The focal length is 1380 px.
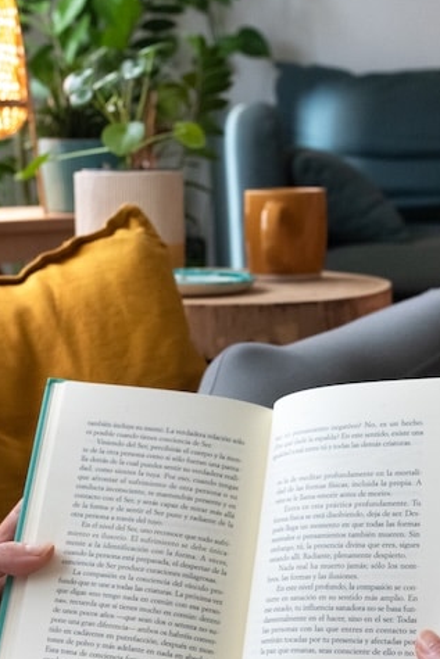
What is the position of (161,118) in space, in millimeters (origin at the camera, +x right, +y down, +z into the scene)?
(-100, -362, 2379)

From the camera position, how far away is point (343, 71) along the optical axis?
388cm

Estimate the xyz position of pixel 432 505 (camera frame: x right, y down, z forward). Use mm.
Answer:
(127, 105, 830)

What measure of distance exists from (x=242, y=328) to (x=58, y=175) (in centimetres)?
72

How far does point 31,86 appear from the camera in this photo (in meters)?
2.76

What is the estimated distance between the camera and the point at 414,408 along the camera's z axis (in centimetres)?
86

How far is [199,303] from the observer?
1.59 meters

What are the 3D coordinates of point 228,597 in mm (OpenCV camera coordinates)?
(5, 168, 865)

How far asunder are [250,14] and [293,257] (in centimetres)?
255

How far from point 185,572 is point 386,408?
6.4 inches

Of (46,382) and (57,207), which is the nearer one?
(46,382)

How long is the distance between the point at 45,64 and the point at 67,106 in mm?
527

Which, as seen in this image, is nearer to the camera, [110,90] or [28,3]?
[110,90]

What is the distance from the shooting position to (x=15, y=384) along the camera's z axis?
3.44 feet

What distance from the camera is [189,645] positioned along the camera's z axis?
843 millimetres

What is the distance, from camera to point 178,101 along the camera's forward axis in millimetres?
2235

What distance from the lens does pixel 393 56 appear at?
13.7 feet

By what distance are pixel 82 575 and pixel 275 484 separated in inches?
5.4

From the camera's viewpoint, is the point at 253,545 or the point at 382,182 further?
the point at 382,182

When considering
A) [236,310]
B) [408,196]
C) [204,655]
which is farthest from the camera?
[408,196]

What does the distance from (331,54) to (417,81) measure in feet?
1.68

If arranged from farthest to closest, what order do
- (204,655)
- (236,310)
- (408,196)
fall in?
1. (408,196)
2. (236,310)
3. (204,655)

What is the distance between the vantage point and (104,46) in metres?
2.88
